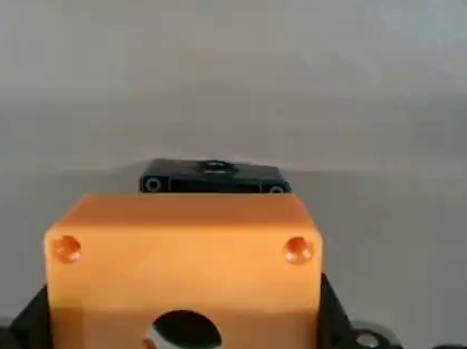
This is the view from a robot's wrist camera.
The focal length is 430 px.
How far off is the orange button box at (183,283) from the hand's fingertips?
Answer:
It measures 1.6 inches.
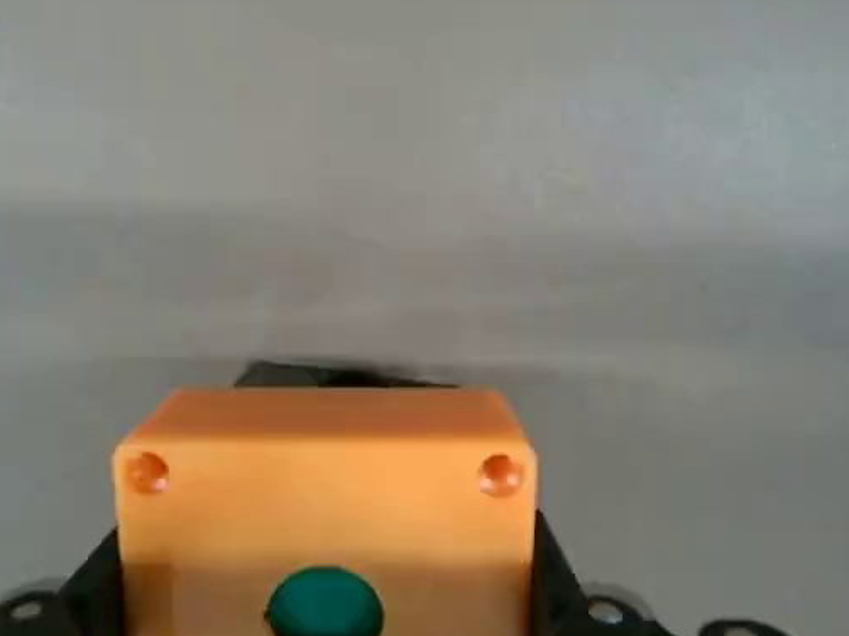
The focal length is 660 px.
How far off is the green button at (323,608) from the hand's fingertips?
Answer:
It measures 1.4 inches.
